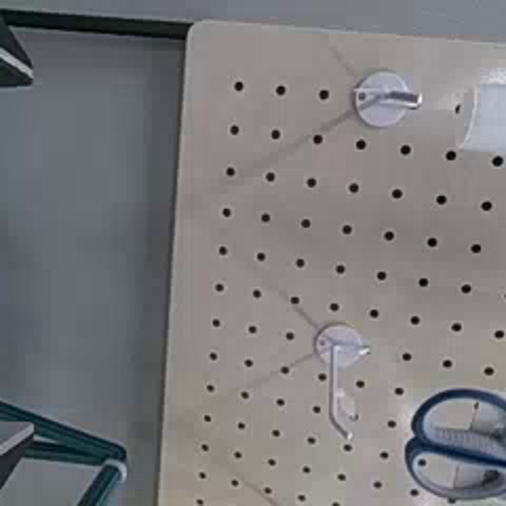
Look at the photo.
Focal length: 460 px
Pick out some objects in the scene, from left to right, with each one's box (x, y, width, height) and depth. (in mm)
metal pegboard hook: [316, 325, 55, 116]; 339 mm
metal pegboard hook: [352, 70, 70, 59]; 292 mm

